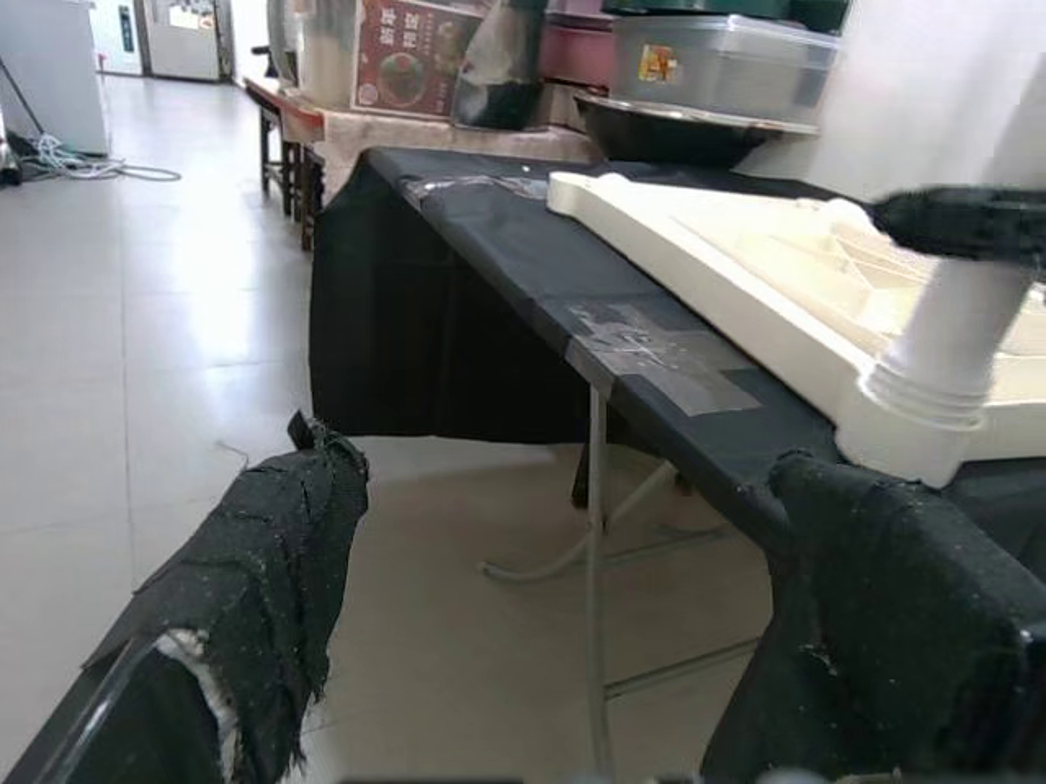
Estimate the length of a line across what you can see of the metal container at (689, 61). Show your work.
Physical size ≈ 38.5 cm
Endpoints: (613, 54), (826, 75)
Size in pixels = sqrt((826 - 613)^2 + (75 - 54)^2) = 214 px
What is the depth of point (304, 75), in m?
1.315
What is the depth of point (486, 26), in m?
1.261
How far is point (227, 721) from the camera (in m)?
0.063
